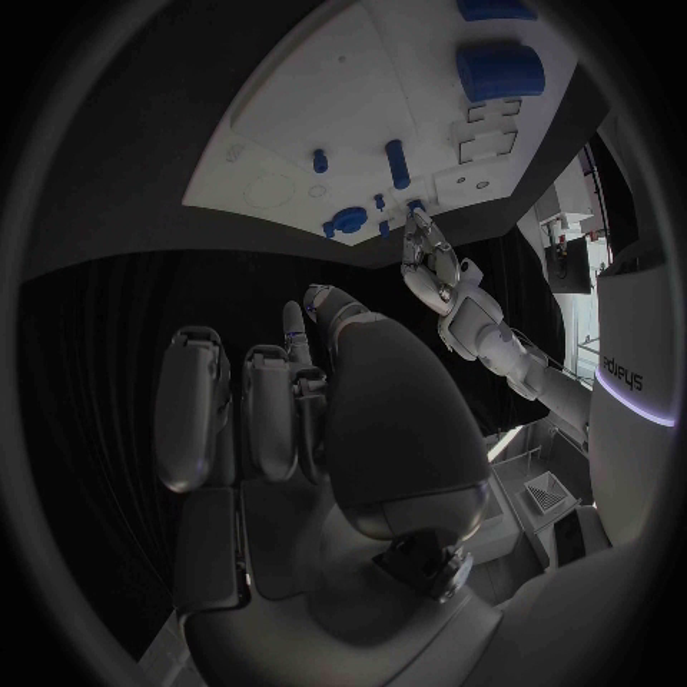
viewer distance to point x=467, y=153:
14.0 centimeters
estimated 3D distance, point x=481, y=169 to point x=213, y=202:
34.8 centimeters
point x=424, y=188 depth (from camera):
24.1 centimeters
